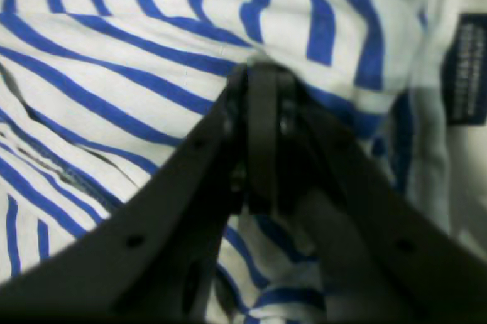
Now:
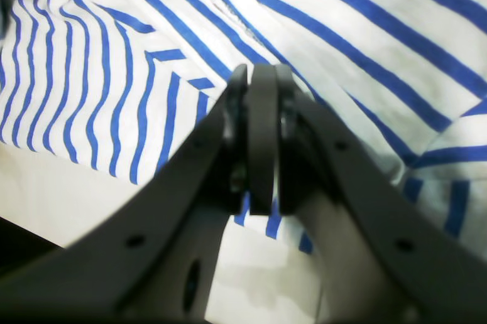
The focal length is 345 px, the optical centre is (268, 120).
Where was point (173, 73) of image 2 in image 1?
[9, 196]
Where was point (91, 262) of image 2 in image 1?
on the gripper
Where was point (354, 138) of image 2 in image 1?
on the gripper
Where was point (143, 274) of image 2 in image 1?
on the gripper
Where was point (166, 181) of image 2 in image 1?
on the gripper
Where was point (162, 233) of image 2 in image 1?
on the gripper
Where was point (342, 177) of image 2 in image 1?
on the gripper
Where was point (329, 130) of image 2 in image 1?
on the gripper
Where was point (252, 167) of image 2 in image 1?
on the gripper
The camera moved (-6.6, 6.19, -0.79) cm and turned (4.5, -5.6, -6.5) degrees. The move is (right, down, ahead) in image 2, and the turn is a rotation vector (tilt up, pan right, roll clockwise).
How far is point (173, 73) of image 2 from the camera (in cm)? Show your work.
Match in image 1: (9, 196)
Lens distortion: small
Corrected for the turn = (9, 196) rotated by (-4.5, 5.6, 6.5) degrees = (47, 192)
Parallax in x = 47 - 173 = -126 px
Pixels from centre = 47 - 268 = -221 px
Depth = (focal length * move right - pixels from centre * move ahead) / parallax = (345 * (-6.6) - (-221) * (-0.79)) / (-126) = (-2277 - 174.59) / (-126) = -2451.59 / (-126) = 19.5 cm
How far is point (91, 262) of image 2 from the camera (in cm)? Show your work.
Match in image 1: it moves with the camera, so can't triangulate
Depth by eye ~ 5.3 cm
